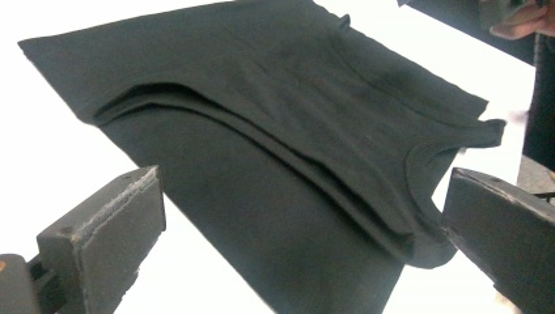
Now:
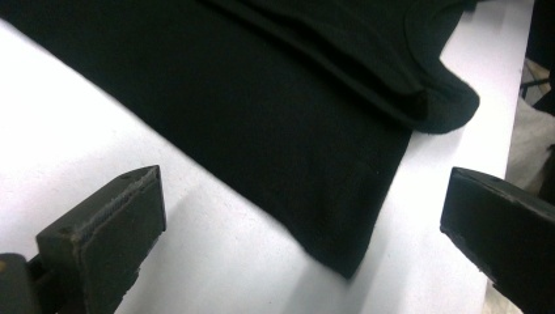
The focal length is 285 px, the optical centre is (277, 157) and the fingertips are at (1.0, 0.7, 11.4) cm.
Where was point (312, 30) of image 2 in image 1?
[330, 171]
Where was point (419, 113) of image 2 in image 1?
[409, 250]
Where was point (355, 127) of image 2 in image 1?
[358, 255]
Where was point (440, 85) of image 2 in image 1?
[429, 223]
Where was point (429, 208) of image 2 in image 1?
out of view
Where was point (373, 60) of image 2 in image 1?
[376, 200]
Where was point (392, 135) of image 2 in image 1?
[388, 263]
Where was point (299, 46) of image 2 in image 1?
[319, 183]
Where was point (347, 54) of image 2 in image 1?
[356, 193]
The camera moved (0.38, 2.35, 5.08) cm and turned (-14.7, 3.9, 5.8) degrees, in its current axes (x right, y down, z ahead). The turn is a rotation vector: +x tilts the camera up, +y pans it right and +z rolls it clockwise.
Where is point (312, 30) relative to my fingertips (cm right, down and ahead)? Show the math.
Match in image 1: (330, 171)
Lens distortion: small
Without the rotation = (330, 171) rotated by (14.7, -3.9, -5.8) degrees = (308, 93)
Disparity in y = 93 - 30 = 63 px
Pixels from centre = 93 - 157 = -64 px
Depth = (focal length · move down - pixels from centre · move ahead) / disparity = (285 · 2.35 - (-64) · 5.08) / 63 = (669.75 - (-325.12)) / 63 = 994.87 / 63 = 15.8 cm
Right of the camera = (x - centre x) · depth / focal length = (312 - 277) · 15.8 / 285 = 1.9 cm
Down from the camera = (y - centre y) · depth / focal length = (30 - 157) · 15.8 / 285 = -7.0 cm
Offset = (right, down, depth) - fingertips = (1.9, -7.0, 15.8) - (1.0, 0.7, 11.4) = (0.9, -7.7, 4.4) cm
Would the fingertips close on that exact spot? no
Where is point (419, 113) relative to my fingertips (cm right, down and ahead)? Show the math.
Match in image 1: (409, 250)
Lens distortion: small
Without the rotation = (409, 250) rotated by (14.7, -3.9, -5.8) degrees = (386, 161)
Disparity in y = 161 - 113 = 48 px
Pixels from centre = 161 - 157 = 4 px
Depth = (focal length · move down - pixels from centre · move ahead) / disparity = (285 · 2.35 - 4 · 5.08) / 48 = (669.75 - 20.32) / 48 = 649.43 / 48 = 13.5 cm
Right of the camera = (x - centre x) · depth / focal length = (419 - 277) · 13.5 / 285 = 6.7 cm
Down from the camera = (y - centre y) · depth / focal length = (113 - 157) · 13.5 / 285 = -2.1 cm
Offset = (right, down, depth) - fingertips = (6.7, -2.1, 13.5) - (1.0, 0.7, 11.4) = (5.7, -2.8, 2.1) cm
Would the fingertips close on that exact spot? no
